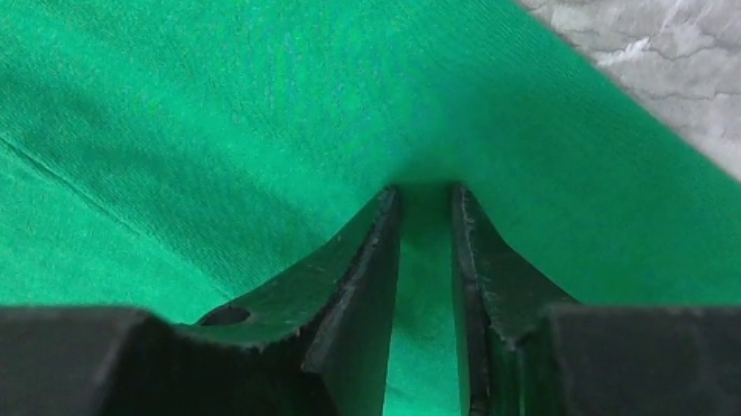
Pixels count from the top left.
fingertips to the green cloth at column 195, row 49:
63 mm.
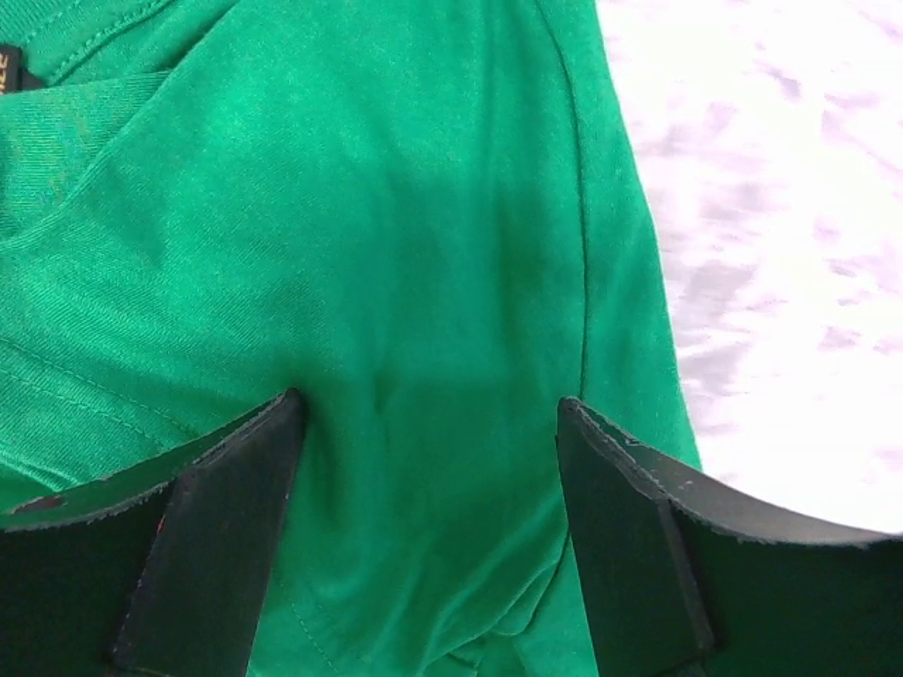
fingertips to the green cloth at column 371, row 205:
56 mm.
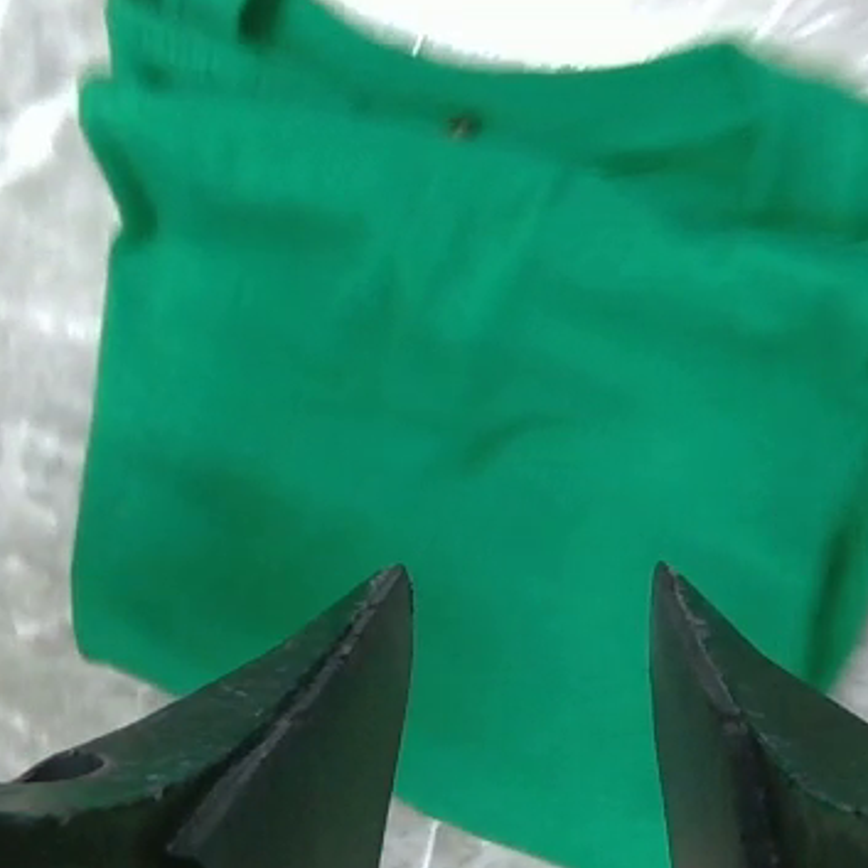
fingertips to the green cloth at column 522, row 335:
118 mm.
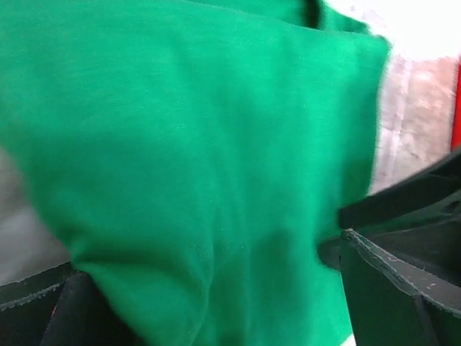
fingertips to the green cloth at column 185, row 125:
51 mm.
